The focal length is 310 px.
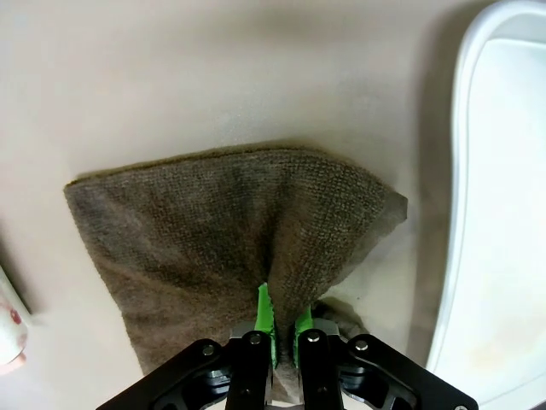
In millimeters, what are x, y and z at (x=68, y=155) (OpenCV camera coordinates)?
(-103, -28, 132)

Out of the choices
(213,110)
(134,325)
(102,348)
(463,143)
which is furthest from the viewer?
(102,348)

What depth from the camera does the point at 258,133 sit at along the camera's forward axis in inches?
5.02

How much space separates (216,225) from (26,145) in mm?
118

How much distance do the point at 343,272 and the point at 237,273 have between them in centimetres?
5.1

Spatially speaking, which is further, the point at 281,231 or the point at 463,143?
the point at 281,231

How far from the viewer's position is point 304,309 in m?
0.13

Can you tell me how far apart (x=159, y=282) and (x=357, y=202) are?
0.348 feet

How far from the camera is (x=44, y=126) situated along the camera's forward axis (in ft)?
0.41

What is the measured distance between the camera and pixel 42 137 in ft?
0.42

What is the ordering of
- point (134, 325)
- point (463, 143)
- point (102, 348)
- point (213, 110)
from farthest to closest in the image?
point (102, 348) > point (134, 325) > point (213, 110) > point (463, 143)

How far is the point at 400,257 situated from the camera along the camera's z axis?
152 millimetres

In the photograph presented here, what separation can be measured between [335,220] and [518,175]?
10.7 cm

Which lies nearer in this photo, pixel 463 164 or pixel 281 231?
pixel 463 164

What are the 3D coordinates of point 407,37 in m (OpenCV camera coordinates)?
(0.056, -0.072, 0.107)

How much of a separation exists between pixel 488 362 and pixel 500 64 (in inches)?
8.91

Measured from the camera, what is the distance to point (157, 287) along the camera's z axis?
154mm

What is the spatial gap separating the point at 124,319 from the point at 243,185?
0.12 meters

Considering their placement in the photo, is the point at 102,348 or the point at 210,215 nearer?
the point at 210,215

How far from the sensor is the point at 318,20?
0.11 meters

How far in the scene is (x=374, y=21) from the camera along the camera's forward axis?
10.5cm

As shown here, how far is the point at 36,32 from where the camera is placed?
0.341 feet

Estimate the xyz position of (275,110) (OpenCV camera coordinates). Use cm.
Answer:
(0.1, -4.1, 12.3)
